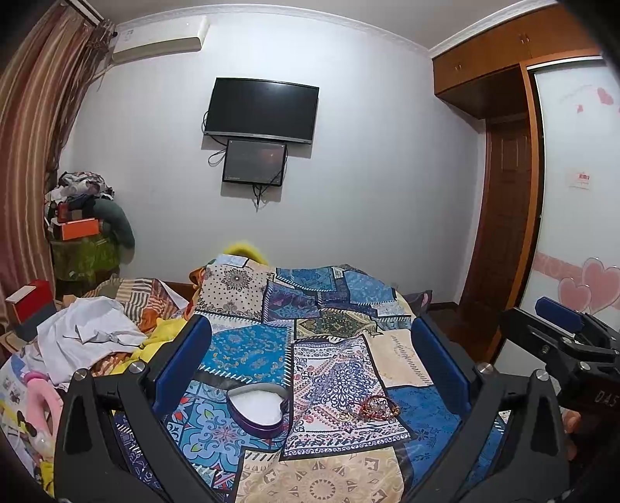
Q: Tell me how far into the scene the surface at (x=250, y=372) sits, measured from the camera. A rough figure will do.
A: 16 in.
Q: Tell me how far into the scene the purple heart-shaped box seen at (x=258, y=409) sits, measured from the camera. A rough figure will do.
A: 12 in.
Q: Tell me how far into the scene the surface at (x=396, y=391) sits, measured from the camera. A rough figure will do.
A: 13 in.
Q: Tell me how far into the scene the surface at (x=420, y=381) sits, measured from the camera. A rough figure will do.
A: 15 in.
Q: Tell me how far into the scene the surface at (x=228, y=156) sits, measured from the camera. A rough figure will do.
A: 55 in.
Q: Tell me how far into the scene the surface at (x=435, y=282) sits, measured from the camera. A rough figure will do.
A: 81 in.
